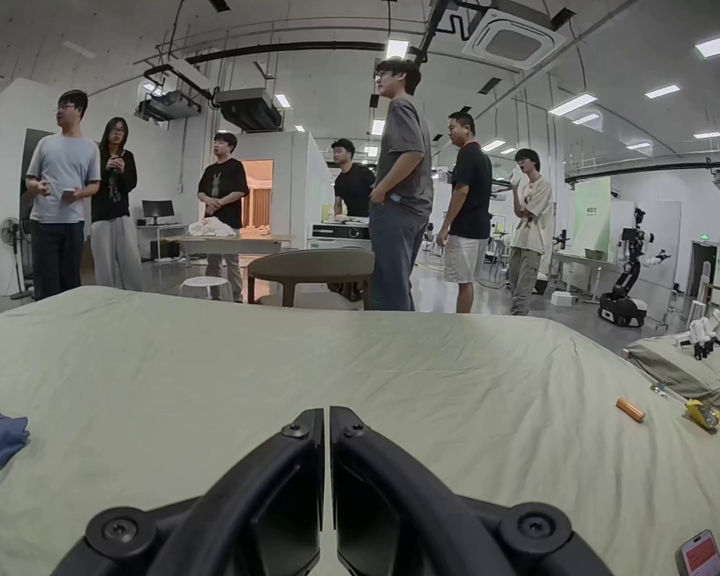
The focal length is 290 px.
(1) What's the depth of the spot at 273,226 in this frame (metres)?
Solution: From where the picture was taken, the spot at 273,226 is about 6.77 m away.
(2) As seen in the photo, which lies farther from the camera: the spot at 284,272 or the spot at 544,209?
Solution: Of the two, the spot at 284,272 and the spot at 544,209, the farther is the spot at 544,209.
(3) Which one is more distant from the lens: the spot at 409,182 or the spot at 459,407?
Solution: Of the spot at 409,182 and the spot at 459,407, the more remote from the camera is the spot at 409,182.
